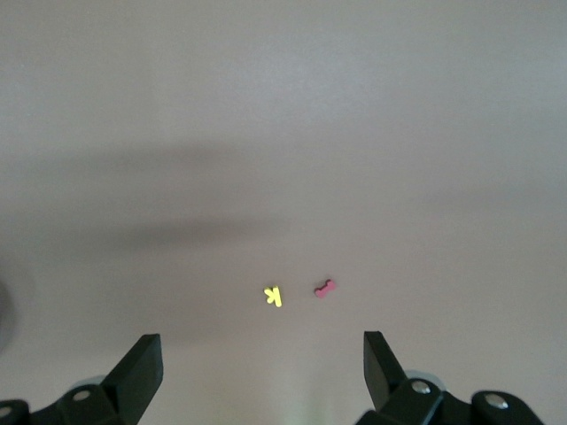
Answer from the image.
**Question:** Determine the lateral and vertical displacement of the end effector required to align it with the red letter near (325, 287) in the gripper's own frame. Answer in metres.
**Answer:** It's 0.076 m to the right and 0.097 m down in the gripper's frame.

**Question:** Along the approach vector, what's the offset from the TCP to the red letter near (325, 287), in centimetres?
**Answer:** That'd be 36.2 cm.

